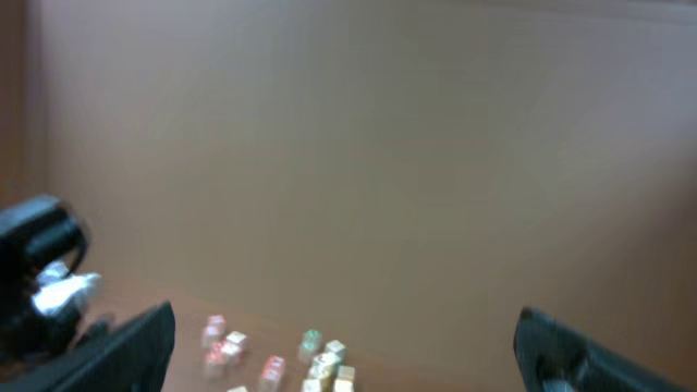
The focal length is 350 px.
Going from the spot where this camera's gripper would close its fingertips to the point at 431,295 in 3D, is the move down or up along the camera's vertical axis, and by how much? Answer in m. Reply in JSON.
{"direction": "down", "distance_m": 0.167}

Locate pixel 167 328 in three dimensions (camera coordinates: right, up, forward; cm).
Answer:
(-4.7, -3.5, 9.3)

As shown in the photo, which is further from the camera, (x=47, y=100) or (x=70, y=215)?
(x=47, y=100)

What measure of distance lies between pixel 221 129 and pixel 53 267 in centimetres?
42.6

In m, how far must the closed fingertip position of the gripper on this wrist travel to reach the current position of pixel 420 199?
0.609

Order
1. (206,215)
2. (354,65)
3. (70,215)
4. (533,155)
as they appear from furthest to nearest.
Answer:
(206,215) > (354,65) > (533,155) > (70,215)

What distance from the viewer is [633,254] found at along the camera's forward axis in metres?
0.608

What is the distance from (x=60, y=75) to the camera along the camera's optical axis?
85.6cm

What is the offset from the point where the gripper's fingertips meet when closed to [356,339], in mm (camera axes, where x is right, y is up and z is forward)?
(26, -279, 675)

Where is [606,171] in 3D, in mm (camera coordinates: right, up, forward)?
(449, 41, 602)

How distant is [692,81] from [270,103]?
2.387ft

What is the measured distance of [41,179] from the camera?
93.5 centimetres

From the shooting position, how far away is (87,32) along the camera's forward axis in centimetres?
80.4

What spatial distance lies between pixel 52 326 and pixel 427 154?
1.962 ft

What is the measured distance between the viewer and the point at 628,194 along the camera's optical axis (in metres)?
0.598

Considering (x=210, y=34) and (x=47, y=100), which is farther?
(x=47, y=100)

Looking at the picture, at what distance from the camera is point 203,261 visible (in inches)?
33.27

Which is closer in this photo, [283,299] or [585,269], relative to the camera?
[585,269]

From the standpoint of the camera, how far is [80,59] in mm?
829

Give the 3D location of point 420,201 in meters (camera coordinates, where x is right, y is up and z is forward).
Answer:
(0.147, -0.013, 0.686)

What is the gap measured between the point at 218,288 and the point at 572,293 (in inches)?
29.52

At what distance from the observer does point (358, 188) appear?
2.341 ft

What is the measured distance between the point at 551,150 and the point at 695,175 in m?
0.219

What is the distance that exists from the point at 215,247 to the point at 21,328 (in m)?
0.469

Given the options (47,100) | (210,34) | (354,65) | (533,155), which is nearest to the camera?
(533,155)

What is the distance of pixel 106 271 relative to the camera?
932mm

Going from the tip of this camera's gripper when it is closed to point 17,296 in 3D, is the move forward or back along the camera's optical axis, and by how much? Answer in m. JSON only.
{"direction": "forward", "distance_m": 0.264}
